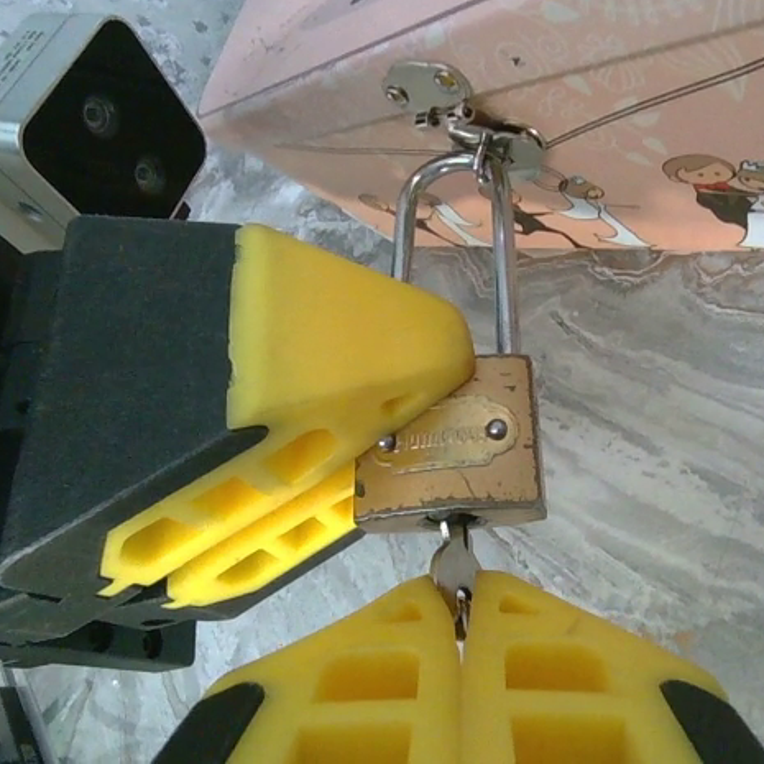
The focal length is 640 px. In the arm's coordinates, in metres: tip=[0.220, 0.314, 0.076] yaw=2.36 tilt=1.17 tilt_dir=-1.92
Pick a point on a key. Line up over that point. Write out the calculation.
Key: pixel (454, 564)
Spot straight below the gripper: (668, 650)
Error right in the picture ≈ 0.003 m
Error up in the picture ≈ 0.006 m
Picture right, in the arm's axes = (cos(yaw), sin(yaw)) = (cos(2.36), sin(2.36)) = (-0.710, 0.704)
Picture up, in the arm's axes = (-sin(yaw), cos(yaw)) = (-0.704, -0.710)
Move = error right × picture right + error up × picture up = 0.003 × (-0.710, 0.704) + 0.006 × (-0.704, -0.710) = (-0.006, -0.002) m
New position = tip + move = (0.220, 0.314) + (-0.006, -0.002) = (0.214, 0.312) m
Length of the move = √((-0.006)² + (-0.002)²) = 0.006 m
Lined up to begin with (within 0.02 m)? 0.006 < 0.02, so yes
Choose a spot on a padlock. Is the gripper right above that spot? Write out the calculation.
Padlock: pixel (457, 444)
Spot straight below the gripper: (668, 650)
Error right in the picture ≈ 0.005 m, after correcting for the viewing angle (in raw pixels, the point is left of the landing spot)
Error up in the picture ≈ 0.023 m
Picture right, in the arm's axes = (cos(yaw), sin(yaw)) = (cos(2.36), sin(2.36)) = (-0.710, 0.704)
Picture up, in the arm's axes = (-sin(yaw), cos(yaw)) = (-0.704, -0.710)
Move = error right × picture right + error up × picture up = 0.005 × (-0.710, 0.704) + 0.023 × (-0.704, -0.710) = (-0.020, -0.013) m
New position = tip + move = (0.220, 0.314) + (-0.020, -0.013) = (0.200, 0.301) m
Length of the move = √((-0.020)² + (-0.013)²) = 0.024 m
Lined up (within 0.02 m)? 0.024 ≥ 0.02, so no
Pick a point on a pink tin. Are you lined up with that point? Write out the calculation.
Pink tin: pixel (717, 74)
Spot straight below the gripper: (668, 650)
Error right in the picture ≈ 0.056 m
Error up in the picture ≈ 0.068 m
Picture right, in the arm's axes = (cos(yaw), sin(yaw)) = (cos(2.36), sin(2.36)) = (-0.710, 0.704)
Picture up, in the arm's axes = (-sin(yaw), cos(yaw)) = (-0.704, -0.710)
Move = error right × picture right + error up × picture up = 0.056 × (-0.710, 0.704) + 0.068 × (-0.704, -0.710) = (-0.088, -0.009) m
New position = tip + move = (0.220, 0.314) + (-0.088, -0.009) = (0.132, 0.305) m
Length of the move = √((-0.088)² + (-0.009)²) = 0.088 m
Lined up (within 0.02 m)? 0.088 ≥ 0.02, so no
